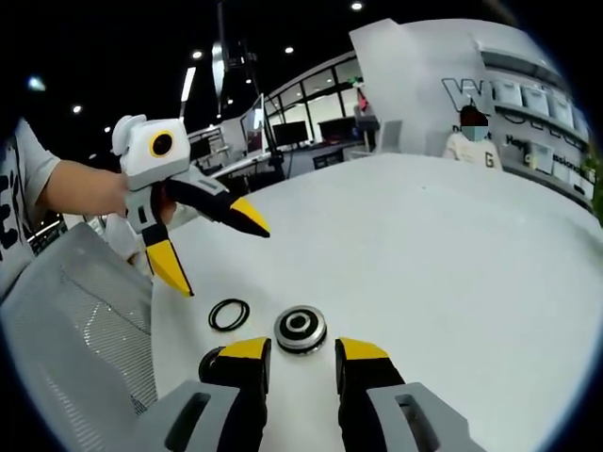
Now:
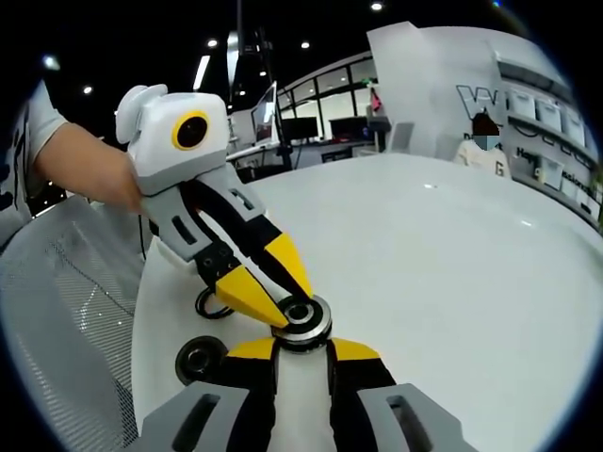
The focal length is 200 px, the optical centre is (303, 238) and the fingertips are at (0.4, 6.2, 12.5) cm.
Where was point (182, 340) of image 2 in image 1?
[201, 353]
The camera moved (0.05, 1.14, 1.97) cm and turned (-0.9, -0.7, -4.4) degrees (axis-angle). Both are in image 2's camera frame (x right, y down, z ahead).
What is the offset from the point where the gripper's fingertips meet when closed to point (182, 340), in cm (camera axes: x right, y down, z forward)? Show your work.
In image 1: (201, 353)
Lens distortion: too large to triangulate
Estimated depth ≈ 13.1 cm
Right of the camera ≈ -10.3 cm
Down from the camera ≈ 8.6 cm
Offset = (right, down, depth) - fingertips = (-10.3, 8.6, 13.1) - (0.4, 6.2, 12.5) = (-10.7, 2.4, 0.6) cm
Is that point where the fingertips would close? no
